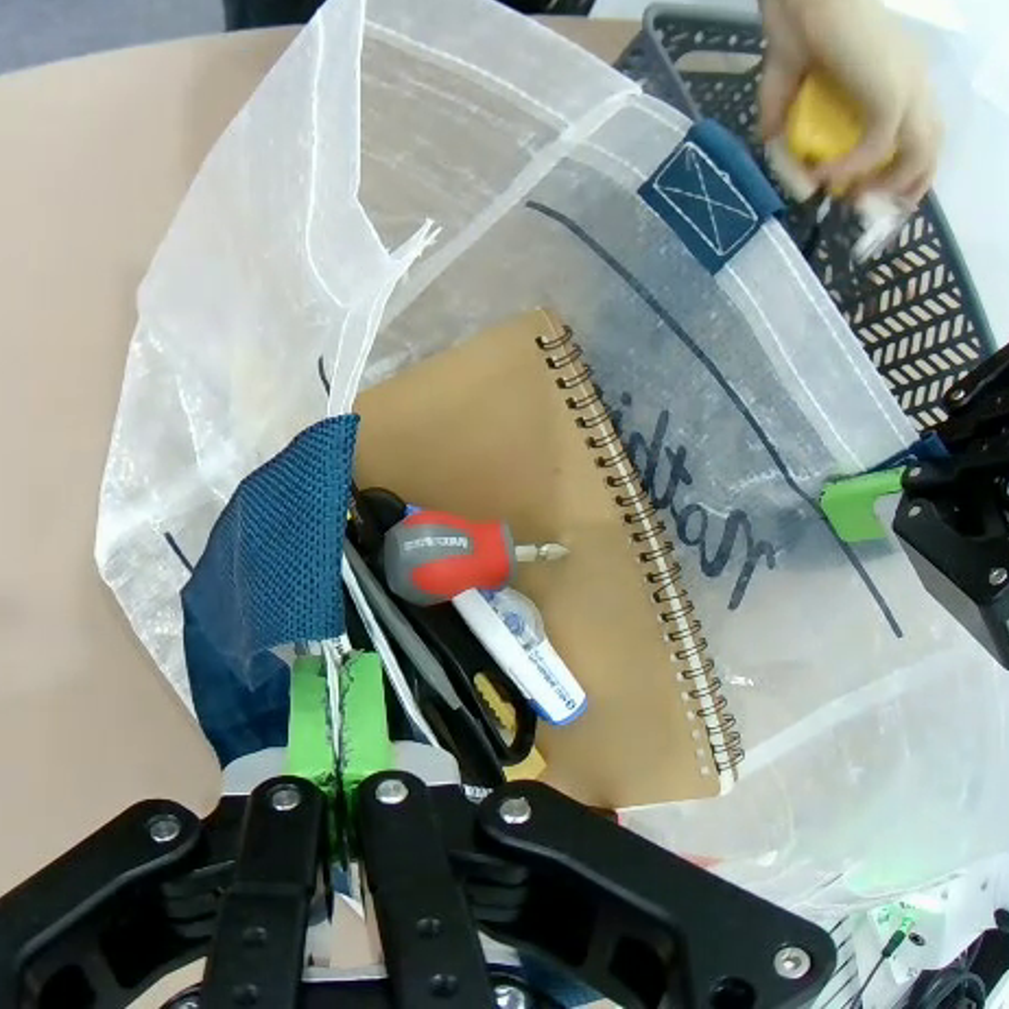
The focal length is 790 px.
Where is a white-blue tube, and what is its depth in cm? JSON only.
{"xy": [529, 656], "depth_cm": 22.7}
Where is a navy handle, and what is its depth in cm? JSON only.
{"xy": [274, 575], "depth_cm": 13.5}
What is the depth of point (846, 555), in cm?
18.8
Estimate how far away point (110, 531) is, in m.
0.320
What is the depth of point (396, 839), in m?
0.098
